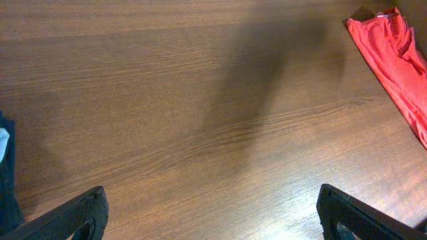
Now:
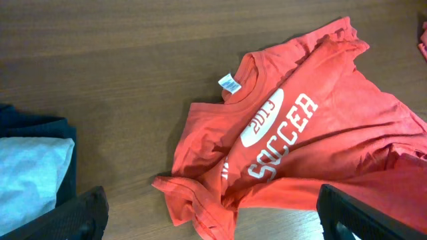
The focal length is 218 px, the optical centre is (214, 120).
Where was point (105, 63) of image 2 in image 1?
[50, 51]
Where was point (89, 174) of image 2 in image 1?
[31, 172]
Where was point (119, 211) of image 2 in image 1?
hidden
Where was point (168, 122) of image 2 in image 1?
[125, 112]
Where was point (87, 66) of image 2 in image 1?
[29, 54]
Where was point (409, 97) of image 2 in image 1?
[358, 85]
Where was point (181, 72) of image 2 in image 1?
[137, 61]
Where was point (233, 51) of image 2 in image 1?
[192, 41]
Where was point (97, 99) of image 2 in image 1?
[42, 89]
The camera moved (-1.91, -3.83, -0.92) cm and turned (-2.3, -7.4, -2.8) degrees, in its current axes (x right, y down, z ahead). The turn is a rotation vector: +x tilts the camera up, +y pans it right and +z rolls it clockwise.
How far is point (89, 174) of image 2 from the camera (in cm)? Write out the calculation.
Match in image 1: (31, 172)
Lens distortion: small
Without the rotation = (31, 172) rotated by (2.3, 7.4, 2.8) degrees = (74, 151)
Shift in y = 151 - 174 = -23 px
Pixels from centre = 151 - 120 = 31 px
Depth = (focal length * move down - pixels from centre * move ahead) / shift = (218 * (-3.83) - 31 * (-0.92)) / (-23) = (-834.94 - (-28.52)) / (-23) = -806.42 / (-23) = 35.1 cm
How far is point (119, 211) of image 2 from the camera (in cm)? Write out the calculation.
Match in image 1: hidden, so can't triangulate
Depth by eye ≈ 34.5 cm
